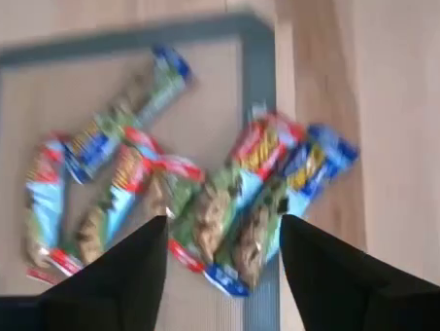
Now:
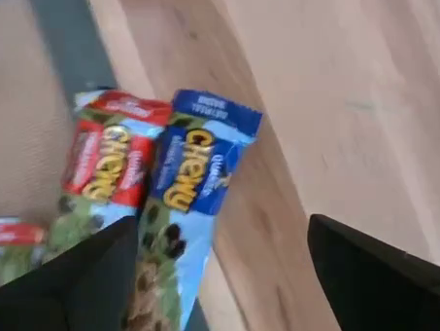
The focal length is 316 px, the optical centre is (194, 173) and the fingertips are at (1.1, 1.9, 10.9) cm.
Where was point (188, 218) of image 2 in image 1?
[296, 196]
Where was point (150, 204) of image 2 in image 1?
[276, 180]
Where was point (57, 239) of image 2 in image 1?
[218, 181]
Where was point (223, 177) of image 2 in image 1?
[324, 181]
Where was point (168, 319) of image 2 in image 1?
[262, 248]
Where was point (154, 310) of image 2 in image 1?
[257, 238]
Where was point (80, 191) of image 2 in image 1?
[240, 159]
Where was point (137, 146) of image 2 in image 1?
[279, 147]
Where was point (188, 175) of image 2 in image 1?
[305, 172]
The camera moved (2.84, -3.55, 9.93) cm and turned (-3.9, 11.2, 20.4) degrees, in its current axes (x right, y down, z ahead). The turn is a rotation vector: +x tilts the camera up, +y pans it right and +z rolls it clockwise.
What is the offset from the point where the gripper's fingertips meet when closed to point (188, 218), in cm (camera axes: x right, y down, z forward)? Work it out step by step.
In image 1: (296, 196)
Lens distortion: small
Without the rotation = (296, 196) rotated by (3.9, -11.2, -20.4) degrees = (230, 150)
Shift in y = 150 - 218 = -68 px
Pixels from centre = 150 - 173 = -23 px
Depth = (focal length × move down - pixels from centre × move ahead) / shift = (316 × (-3.55) - (-23) × 9.93) / (-68) = (-1121.8 - (-228.39)) / (-68) = -893.41 / (-68) = 13.1 cm
Right of the camera = (x - centre x) × depth / focal length = (188 - 194) × 13.1 / 316 = -0.2 cm
Down from the camera = (y - centre y) × depth / focal length = (218 - 173) × 13.1 / 316 = 1.9 cm
From the fingertips = (right, down, depth) - fingertips = (-0.2, 1.9, 13.1) - (1.1, 1.9, 10.9) = (-1.3, 0.0, 2.2) cm
Is that point where the fingertips would close? no
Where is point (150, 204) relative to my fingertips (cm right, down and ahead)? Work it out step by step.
In image 1: (276, 180)
Lens distortion: small
Without the rotation = (276, 180) rotated by (3.9, -11.2, -20.4) degrees = (208, 141)
Shift in y = 141 - 204 = -63 px
Pixels from centre = 141 - 173 = -32 px
Depth = (focal length × move down - pixels from centre × move ahead) / shift = (316 × (-3.55) - (-32) × 9.93) / (-63) = (-1121.8 - (-317.76)) / (-63) = -804.04 / (-63) = 12.8 cm
Right of the camera = (x - centre x) × depth / focal length = (150 - 194) × 12.8 / 316 = -1.8 cm
Down from the camera = (y - centre y) × depth / focal length = (204 - 173) × 12.8 / 316 = 1.3 cm
From the fingertips = (right, down, depth) - fingertips = (-1.8, 1.3, 12.8) - (1.1, 1.9, 10.9) = (-2.9, -0.6, 1.9) cm
Is that point where the fingertips would close? no
